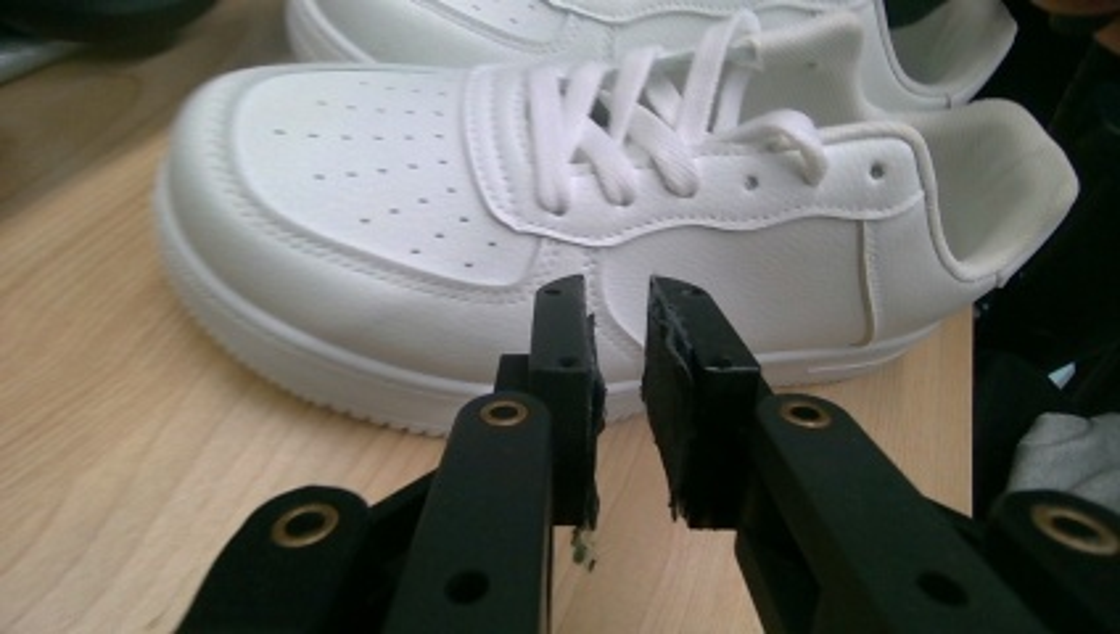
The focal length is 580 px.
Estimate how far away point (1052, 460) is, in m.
0.261
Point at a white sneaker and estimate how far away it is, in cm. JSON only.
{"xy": [384, 194], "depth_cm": 13.3}
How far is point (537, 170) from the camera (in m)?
0.137
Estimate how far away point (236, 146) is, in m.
0.128
